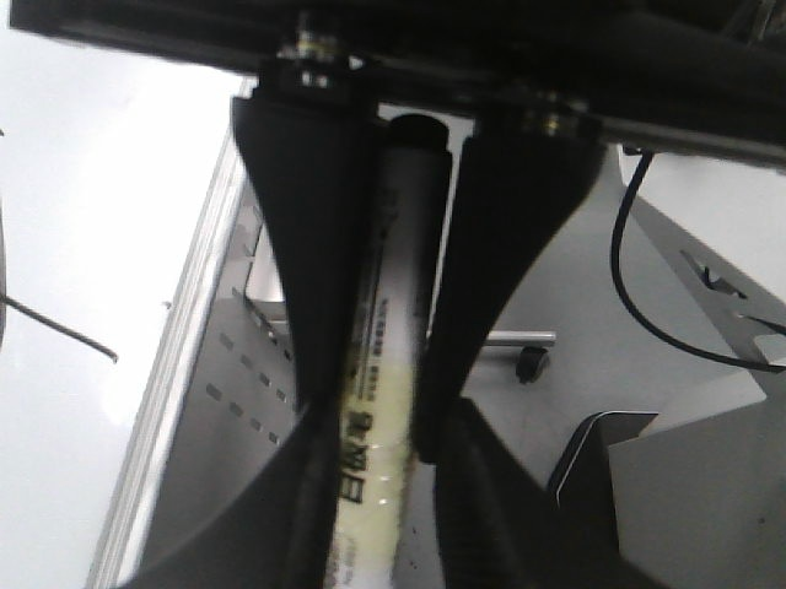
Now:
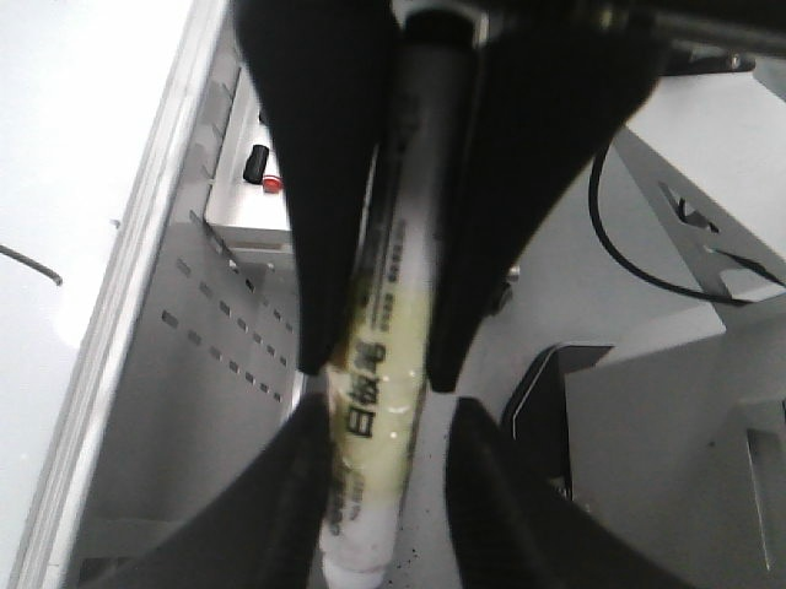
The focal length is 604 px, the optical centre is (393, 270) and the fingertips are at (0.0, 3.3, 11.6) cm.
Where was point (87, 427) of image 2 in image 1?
[141, 497]
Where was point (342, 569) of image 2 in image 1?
out of view
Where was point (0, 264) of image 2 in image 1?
[64, 344]
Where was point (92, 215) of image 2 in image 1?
[145, 298]
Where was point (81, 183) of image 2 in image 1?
[137, 269]
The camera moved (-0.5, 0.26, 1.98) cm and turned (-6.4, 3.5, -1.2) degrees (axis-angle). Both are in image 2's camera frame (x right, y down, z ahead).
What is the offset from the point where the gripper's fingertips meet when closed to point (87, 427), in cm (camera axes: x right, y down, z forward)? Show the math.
Same point in image 1: (141, 497)
Lens distortion: small, but there's too little parallax to triangulate reliably
Estimated depth ≈ 25.4 cm
Right of the camera ≈ -12.7 cm
Down from the camera ≈ 6.5 cm
From the fingertips = (right, down, depth) − fingertips = (-12.7, 6.5, 25.4) − (0.0, 3.3, 11.6) = (-12.7, 3.2, 13.8) cm
Between the fingers? no
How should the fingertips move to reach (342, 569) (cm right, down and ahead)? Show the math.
Same point in image 1: out of view, so can't triangulate
Estimated depth ≈ 11.9 cm
Right of the camera = (x − centre x) × depth / focal length = (342 − 393) × 11.9 / 604 = -1.0 cm
Down from the camera = (y − centre y) × depth / focal length = (569 − 270) × 11.9 / 604 = 5.9 cm
From the fingertips = (right, down, depth) − fingertips = (-1.0, 5.9, 11.9) − (0.0, 3.3, 11.6) = (-1.0, 2.6, 0.3) cm
Between the fingers? no
